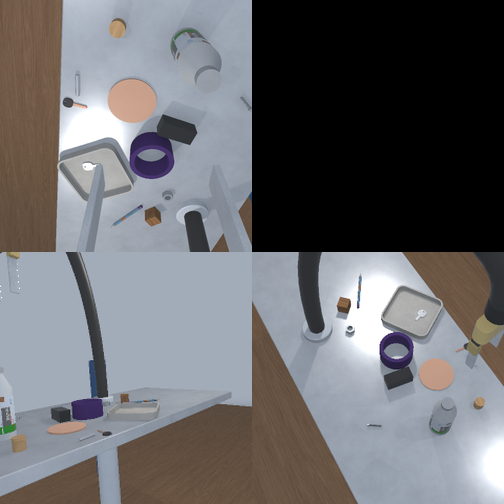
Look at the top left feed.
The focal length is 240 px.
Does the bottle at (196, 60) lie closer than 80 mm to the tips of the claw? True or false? false
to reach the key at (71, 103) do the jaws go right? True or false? false
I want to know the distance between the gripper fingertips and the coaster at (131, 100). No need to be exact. 336 mm
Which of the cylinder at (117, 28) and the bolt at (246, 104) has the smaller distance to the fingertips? the cylinder
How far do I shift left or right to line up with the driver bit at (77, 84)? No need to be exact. left 134 mm
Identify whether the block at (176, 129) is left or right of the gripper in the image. right
